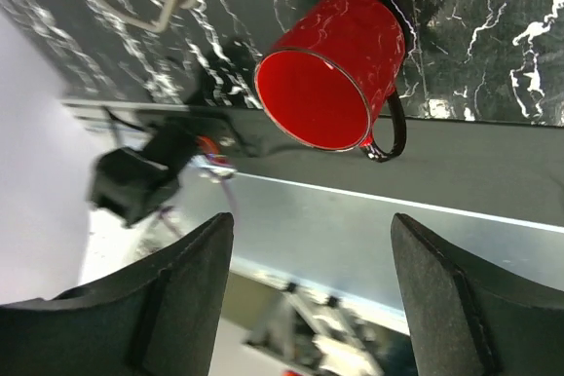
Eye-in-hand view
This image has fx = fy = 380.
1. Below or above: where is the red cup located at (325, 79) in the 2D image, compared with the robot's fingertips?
above
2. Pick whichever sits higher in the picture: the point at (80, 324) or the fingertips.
the fingertips
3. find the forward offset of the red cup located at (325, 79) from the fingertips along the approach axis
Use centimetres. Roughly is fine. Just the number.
18
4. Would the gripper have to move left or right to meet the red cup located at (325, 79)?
right
